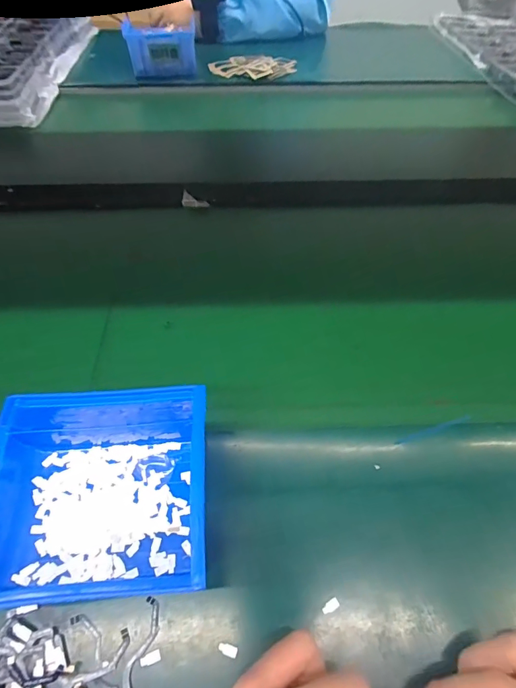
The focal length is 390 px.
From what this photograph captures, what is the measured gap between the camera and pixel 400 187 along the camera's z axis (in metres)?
0.505

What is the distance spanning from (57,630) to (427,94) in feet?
2.768

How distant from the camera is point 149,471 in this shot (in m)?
0.272

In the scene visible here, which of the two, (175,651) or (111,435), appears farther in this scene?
(111,435)

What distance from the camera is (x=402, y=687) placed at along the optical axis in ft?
0.711

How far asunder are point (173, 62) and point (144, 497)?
0.729m

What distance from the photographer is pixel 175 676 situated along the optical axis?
0.717 ft

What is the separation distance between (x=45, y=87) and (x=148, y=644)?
0.782 metres

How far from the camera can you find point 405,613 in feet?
0.774

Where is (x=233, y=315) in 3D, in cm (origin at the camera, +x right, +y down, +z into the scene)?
(-2.4, -2.8, 39.1)

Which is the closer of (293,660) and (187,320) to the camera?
(293,660)

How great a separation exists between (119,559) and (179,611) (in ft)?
0.158

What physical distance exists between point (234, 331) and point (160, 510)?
18.3cm

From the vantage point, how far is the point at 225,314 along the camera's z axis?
15.34 inches

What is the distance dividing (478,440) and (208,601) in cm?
21.6

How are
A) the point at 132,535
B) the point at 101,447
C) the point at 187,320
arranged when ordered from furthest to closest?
1. the point at 187,320
2. the point at 101,447
3. the point at 132,535

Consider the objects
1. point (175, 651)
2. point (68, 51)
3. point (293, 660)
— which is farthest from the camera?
point (68, 51)

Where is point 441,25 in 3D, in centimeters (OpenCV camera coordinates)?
(39.9, -69.4, 85.2)

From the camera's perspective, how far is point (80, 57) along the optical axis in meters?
0.755

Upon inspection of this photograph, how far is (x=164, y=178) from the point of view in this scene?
73.6 centimetres

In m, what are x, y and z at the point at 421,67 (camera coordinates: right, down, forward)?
(0.336, -0.567, 0.801)

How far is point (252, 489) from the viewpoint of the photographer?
0.889ft
